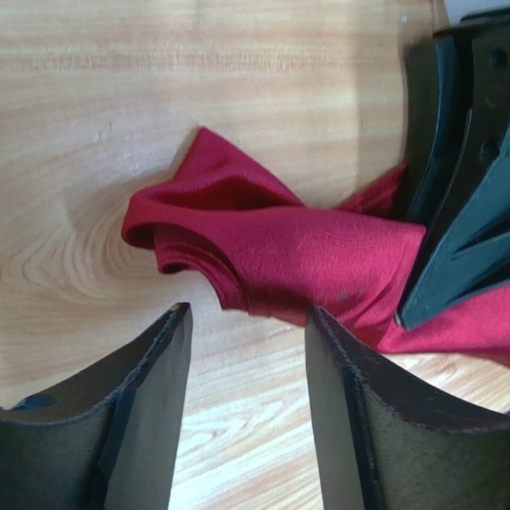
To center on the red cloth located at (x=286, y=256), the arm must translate right.
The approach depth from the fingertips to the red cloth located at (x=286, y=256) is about 22 millimeters.
